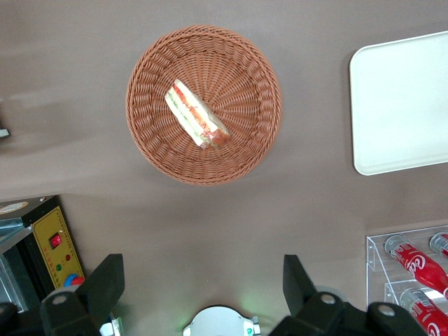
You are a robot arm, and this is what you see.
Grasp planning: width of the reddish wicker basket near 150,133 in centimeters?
~28.9 cm.

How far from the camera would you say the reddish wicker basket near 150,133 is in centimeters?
~54.9 cm.

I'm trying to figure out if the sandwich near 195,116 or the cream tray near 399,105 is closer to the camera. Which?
The sandwich.

